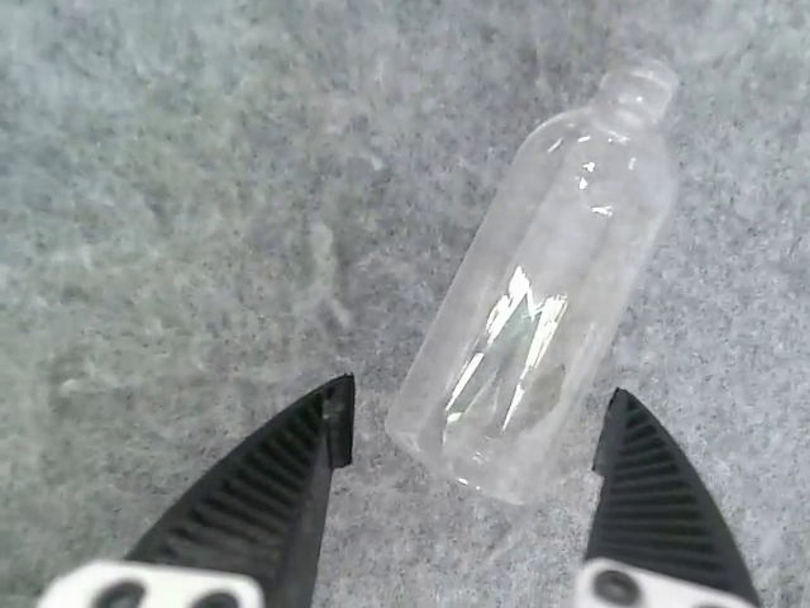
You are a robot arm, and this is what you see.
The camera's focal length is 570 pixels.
Estimate the physical length of the capless bottle at pixel (543, 291) from the picture.
A: 3.2 cm
B: 1.6 cm
C: 14.0 cm
D: 6.7 cm
=> C: 14.0 cm
Give me the depth of the capless bottle at pixel (543, 291).
A: 17.3 cm
B: 48.3 cm
C: 28.9 cm
D: 80.6 cm
=> A: 17.3 cm
